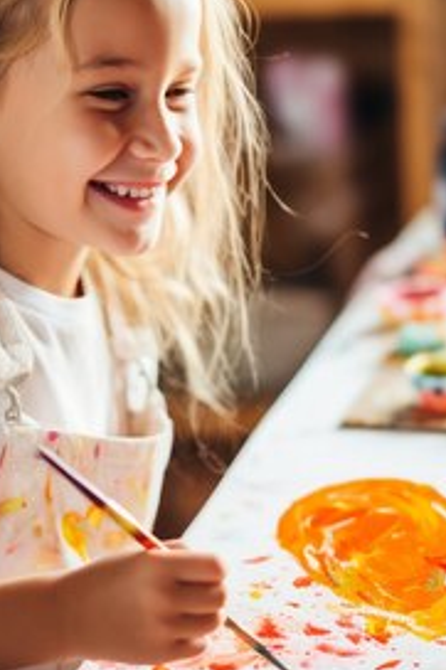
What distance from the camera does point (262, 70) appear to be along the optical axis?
3065mm

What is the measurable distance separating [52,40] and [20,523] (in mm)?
371

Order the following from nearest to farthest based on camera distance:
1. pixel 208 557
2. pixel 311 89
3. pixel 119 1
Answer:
1. pixel 208 557
2. pixel 119 1
3. pixel 311 89

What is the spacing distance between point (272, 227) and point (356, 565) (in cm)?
209

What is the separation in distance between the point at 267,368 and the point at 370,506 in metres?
1.63

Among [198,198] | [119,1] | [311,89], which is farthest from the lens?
[311,89]

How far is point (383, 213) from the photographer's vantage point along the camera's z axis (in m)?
3.09

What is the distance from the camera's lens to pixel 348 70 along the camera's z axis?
3048 mm

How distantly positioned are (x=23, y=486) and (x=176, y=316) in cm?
40

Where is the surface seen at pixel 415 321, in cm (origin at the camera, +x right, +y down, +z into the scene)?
(22, -2, 177)

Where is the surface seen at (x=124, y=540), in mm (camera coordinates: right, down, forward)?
(-80, 168, 1262)

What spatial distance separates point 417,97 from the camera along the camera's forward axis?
2831 mm

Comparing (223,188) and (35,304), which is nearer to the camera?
(35,304)

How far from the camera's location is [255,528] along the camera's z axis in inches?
48.3

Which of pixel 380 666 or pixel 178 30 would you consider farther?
pixel 178 30

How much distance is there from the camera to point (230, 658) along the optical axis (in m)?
1.03

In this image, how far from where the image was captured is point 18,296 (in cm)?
130

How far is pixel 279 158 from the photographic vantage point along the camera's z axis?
10.1 ft

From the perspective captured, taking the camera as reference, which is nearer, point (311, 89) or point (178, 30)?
point (178, 30)

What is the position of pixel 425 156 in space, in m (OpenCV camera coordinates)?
(0.38, -0.33, 2.88)

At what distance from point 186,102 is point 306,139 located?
5.78 ft

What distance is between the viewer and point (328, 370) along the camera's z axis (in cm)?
164

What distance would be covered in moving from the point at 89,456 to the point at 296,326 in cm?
169
